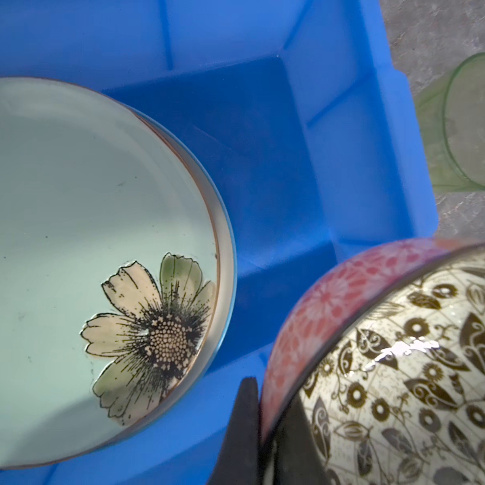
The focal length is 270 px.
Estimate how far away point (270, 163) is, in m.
0.230
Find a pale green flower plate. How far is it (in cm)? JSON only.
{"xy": [53, 256], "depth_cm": 16.5}
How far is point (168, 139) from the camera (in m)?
0.166
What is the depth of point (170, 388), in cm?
16.7
